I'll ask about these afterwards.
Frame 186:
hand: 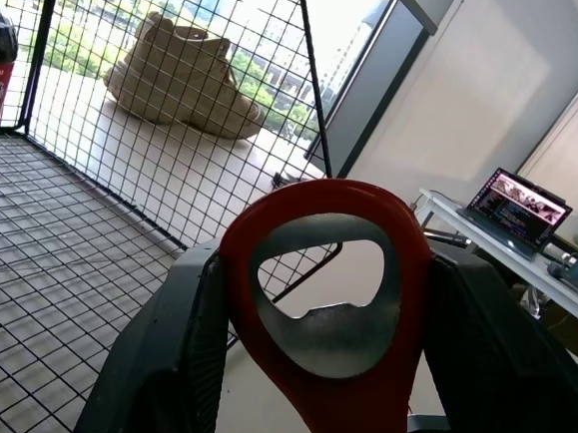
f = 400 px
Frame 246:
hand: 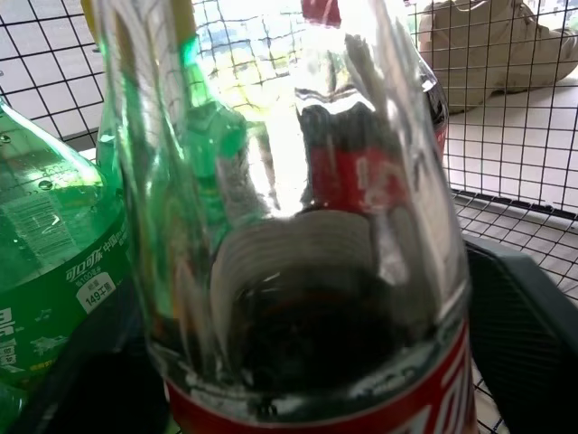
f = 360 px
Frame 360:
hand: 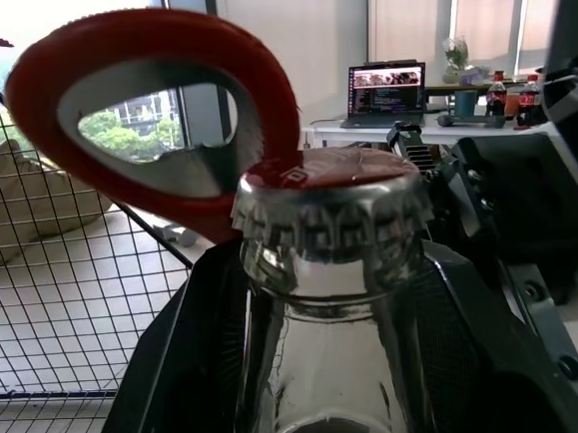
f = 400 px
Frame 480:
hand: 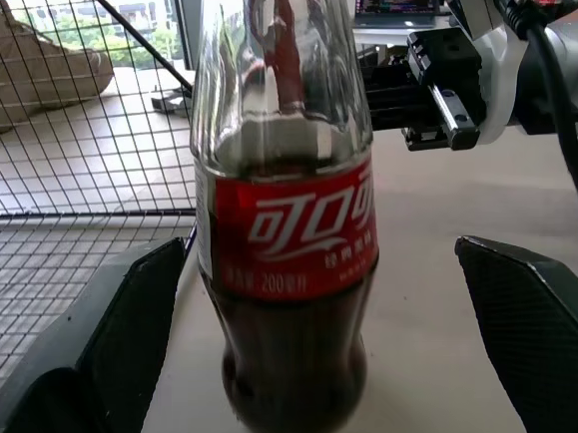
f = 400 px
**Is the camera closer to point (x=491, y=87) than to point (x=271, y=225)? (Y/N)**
N

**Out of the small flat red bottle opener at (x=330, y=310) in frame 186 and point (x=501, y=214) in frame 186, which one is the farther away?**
Point (x=501, y=214) in frame 186

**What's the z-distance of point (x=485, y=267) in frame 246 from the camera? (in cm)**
7.2 cm

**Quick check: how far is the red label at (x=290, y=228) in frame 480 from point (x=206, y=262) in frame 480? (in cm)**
2.9 cm

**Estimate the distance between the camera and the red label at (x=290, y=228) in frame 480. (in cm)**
9.5 cm

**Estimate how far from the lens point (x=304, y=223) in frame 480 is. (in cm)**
9.4 cm

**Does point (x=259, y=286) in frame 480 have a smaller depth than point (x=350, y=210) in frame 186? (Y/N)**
N

